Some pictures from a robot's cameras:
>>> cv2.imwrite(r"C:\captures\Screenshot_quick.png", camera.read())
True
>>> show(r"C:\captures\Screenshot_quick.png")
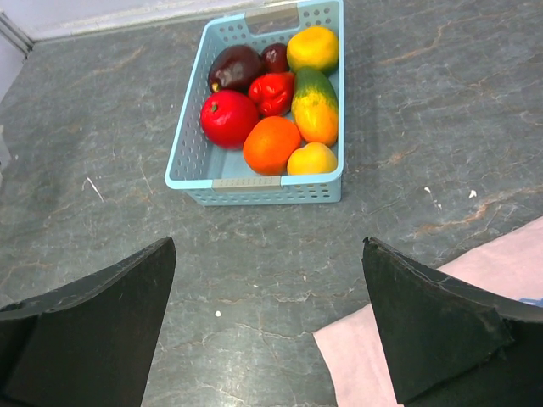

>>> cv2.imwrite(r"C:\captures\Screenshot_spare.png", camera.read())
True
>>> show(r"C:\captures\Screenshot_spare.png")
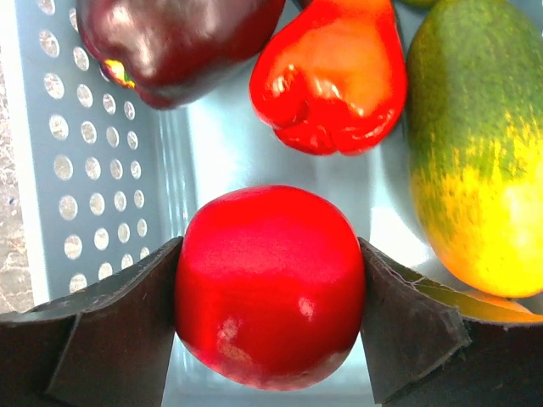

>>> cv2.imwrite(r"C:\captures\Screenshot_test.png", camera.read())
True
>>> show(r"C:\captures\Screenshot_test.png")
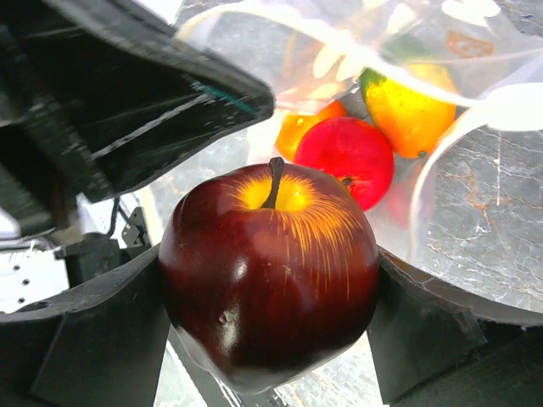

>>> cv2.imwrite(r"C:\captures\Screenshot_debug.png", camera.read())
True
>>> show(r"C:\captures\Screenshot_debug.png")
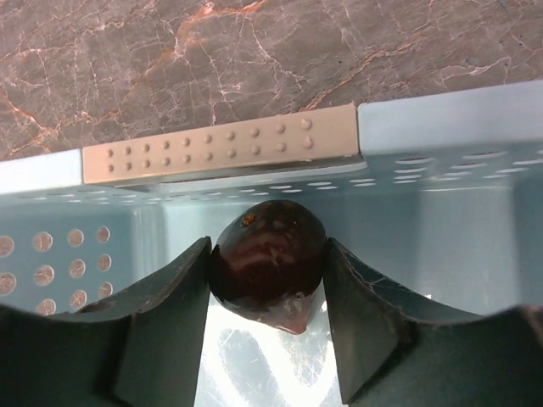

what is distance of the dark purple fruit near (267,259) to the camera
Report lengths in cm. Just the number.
12.0
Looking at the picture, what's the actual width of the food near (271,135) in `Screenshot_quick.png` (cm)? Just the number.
5.6
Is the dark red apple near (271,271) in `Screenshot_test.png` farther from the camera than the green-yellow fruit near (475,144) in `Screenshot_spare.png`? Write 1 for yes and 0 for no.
0
